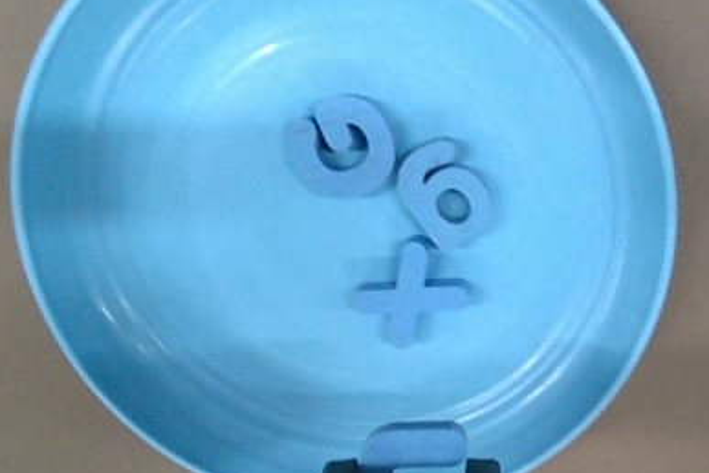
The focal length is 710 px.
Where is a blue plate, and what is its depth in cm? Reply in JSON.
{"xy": [211, 288], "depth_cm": 24.1}
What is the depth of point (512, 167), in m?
0.226
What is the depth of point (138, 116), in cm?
22.2
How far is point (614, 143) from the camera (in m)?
0.215
